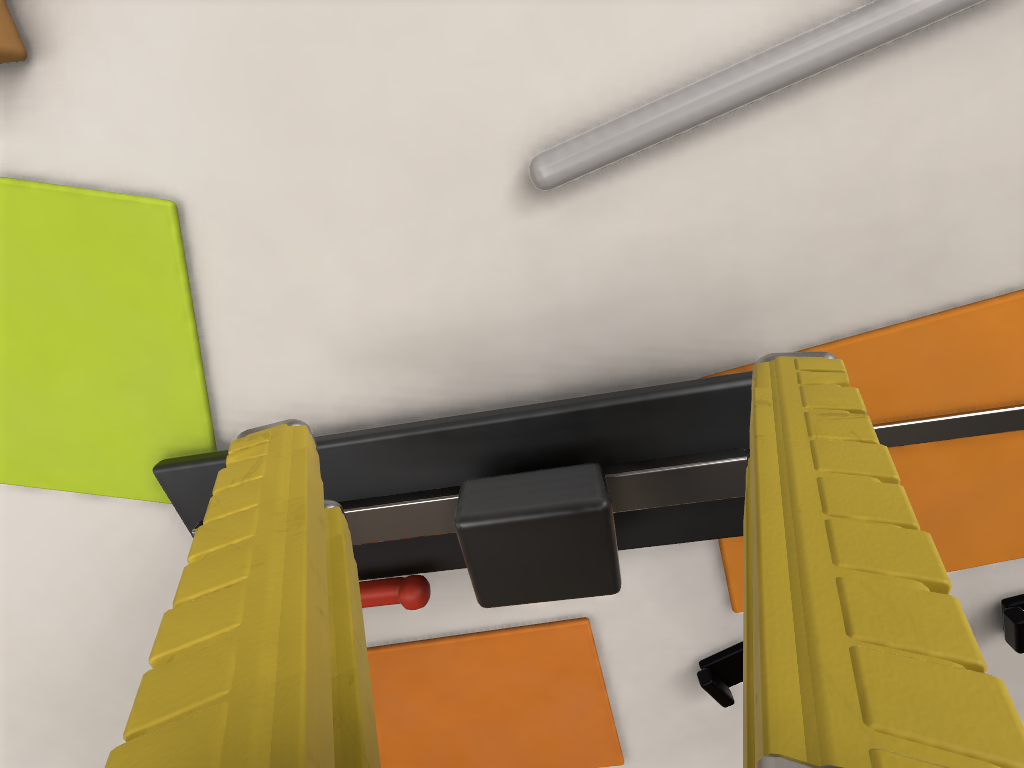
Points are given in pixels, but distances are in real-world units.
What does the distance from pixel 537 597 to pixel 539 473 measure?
0.152ft

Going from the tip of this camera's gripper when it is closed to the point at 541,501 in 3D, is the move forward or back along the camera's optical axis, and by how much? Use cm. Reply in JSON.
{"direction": "forward", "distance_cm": 2.3}

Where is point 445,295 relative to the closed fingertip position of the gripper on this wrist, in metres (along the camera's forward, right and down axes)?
(0.040, -0.031, -0.053)

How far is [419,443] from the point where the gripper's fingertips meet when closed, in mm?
70

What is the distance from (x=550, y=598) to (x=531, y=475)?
0.047m

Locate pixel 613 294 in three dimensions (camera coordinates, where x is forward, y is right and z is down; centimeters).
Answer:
(18.4, 3.8, -3.4)

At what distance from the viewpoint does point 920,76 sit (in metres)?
0.151

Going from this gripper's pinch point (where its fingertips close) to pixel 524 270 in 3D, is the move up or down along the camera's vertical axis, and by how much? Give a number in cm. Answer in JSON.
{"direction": "up", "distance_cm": 6.2}

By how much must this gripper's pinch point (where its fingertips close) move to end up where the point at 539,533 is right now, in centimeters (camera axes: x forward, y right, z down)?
(2.3, 0.4, 3.2)

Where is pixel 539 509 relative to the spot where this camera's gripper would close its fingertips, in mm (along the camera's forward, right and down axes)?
(21, 3, 23)

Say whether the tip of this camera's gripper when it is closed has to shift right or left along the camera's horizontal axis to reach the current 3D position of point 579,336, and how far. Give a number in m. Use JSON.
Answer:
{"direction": "right", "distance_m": 0.021}

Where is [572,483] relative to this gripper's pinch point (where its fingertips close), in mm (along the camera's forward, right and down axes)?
(29, 16, 16)

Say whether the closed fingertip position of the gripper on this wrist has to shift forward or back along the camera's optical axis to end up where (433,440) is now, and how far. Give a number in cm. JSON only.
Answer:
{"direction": "forward", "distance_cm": 5.3}

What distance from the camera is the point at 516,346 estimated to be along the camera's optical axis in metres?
0.194

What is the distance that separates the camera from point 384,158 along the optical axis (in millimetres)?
165

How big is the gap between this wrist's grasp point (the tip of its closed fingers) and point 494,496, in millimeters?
39

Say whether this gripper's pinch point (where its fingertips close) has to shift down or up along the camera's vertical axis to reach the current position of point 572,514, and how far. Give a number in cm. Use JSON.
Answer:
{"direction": "down", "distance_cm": 2.5}

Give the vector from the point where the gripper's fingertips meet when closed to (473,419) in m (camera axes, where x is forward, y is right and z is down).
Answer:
(0.050, -0.022, -0.005)

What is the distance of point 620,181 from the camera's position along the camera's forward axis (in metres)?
0.166

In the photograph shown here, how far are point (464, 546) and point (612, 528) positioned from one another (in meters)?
0.052
